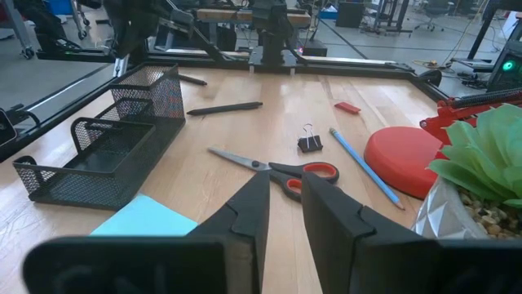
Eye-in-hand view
Where would you grab the organizer at 122,139, its right or left side, to pull it in toward the middle of the image?
right
Which side of the image is free of the organizer at 122,139, left or right?
right
